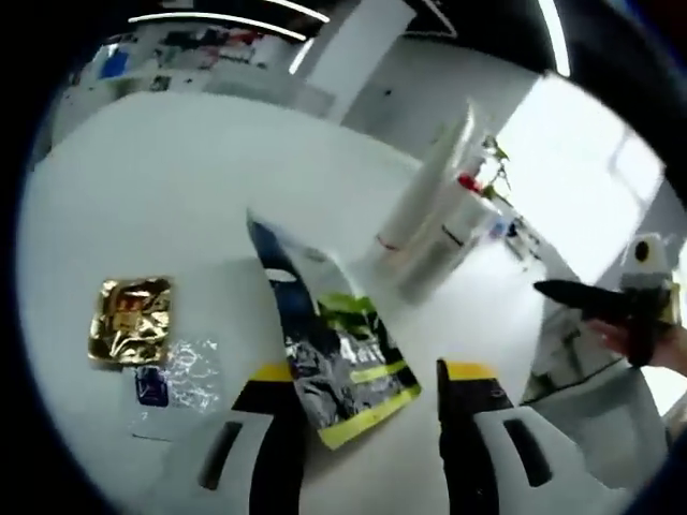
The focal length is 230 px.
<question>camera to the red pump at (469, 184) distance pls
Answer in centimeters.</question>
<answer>~20.9 centimeters</answer>
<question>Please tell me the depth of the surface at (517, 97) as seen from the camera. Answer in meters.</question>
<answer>~1.490 meters</answer>
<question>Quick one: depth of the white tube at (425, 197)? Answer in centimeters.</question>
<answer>~18.7 centimeters</answer>
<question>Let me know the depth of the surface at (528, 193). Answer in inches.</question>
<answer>~66.8 inches</answer>
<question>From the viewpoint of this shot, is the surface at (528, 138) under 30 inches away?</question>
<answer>No</answer>
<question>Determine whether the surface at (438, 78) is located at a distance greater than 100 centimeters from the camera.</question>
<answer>Yes</answer>
